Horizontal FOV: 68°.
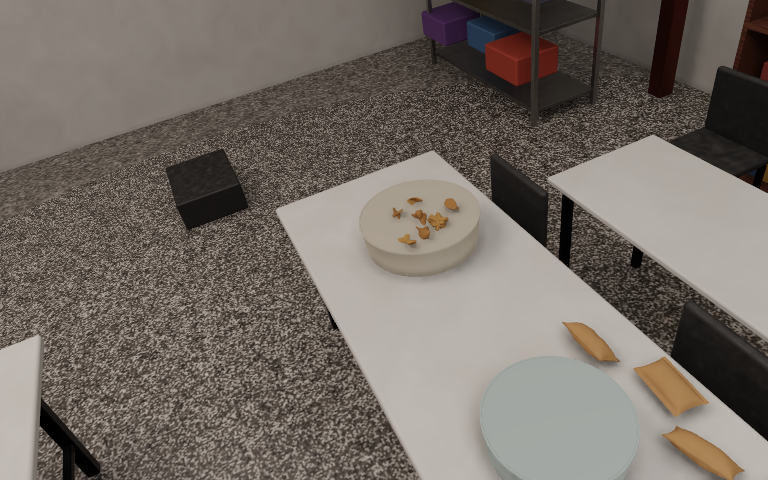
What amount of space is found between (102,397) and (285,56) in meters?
3.790

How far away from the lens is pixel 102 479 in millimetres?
2550

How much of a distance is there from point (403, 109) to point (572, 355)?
136.51 inches

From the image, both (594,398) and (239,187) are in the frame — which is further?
(239,187)

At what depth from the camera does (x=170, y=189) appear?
4.442 m

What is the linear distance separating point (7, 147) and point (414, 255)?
4.608 meters

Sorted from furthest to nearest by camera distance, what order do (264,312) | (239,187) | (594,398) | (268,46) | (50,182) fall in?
(268,46) > (50,182) > (239,187) > (264,312) > (594,398)

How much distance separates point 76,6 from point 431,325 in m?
4.421

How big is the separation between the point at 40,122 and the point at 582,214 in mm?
4610

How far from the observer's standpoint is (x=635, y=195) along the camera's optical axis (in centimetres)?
233.9

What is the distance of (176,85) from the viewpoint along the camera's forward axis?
5345 millimetres

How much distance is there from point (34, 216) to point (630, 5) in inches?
199.83

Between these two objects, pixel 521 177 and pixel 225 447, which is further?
pixel 225 447

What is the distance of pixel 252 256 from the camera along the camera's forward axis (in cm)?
363.3

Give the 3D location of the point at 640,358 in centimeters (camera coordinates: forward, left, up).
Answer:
(174.5, -78.5, -36.3)

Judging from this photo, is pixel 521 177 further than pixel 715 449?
Yes

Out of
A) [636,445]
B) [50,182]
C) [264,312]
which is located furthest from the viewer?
[50,182]

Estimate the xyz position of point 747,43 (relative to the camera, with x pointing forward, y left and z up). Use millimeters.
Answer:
(3048, -1943, 1050)

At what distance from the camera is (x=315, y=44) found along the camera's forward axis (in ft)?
18.639

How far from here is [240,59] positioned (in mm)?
5459

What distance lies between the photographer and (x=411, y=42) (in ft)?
19.917

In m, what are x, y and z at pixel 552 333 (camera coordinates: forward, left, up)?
(1.869, -0.552, -0.306)

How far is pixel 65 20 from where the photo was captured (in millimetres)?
4711
